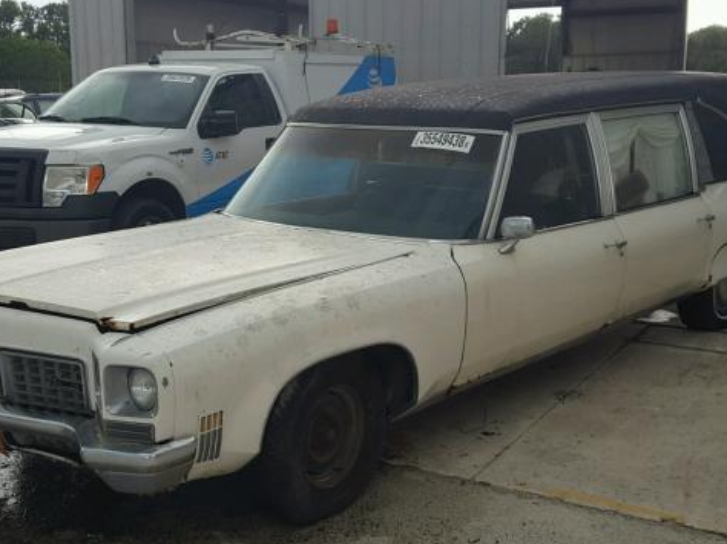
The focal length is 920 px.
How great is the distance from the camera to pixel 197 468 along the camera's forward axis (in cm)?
314

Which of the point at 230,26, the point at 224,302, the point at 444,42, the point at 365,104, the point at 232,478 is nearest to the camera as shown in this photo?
the point at 224,302

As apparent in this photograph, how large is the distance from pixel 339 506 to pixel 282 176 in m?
1.95

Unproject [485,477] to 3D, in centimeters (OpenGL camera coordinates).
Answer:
(54, -91, -411)

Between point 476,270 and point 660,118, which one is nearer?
point 476,270

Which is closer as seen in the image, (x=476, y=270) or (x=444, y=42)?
(x=476, y=270)

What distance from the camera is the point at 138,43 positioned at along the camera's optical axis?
17.2 metres

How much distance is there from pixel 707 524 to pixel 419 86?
2.87m

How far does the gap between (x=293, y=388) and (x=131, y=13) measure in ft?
44.9

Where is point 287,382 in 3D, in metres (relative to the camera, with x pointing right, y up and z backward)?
(-0.28, -0.40, -3.35)

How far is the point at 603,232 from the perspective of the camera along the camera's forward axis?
484 centimetres

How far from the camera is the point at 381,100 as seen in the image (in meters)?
4.90

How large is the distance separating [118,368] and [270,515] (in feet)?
3.25

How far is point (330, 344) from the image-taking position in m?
3.44

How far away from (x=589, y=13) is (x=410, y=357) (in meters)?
19.8

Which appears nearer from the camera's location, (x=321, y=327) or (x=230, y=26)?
(x=321, y=327)

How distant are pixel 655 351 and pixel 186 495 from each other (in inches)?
131

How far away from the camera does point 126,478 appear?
119 inches

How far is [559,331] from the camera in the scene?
464 cm

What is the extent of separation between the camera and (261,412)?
3264mm

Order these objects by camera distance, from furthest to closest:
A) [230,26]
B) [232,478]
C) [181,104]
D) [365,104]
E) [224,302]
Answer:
[230,26]
[181,104]
[365,104]
[232,478]
[224,302]

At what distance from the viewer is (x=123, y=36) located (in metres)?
15.6

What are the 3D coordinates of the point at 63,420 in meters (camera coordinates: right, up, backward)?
(-1.05, -0.52, -3.23)
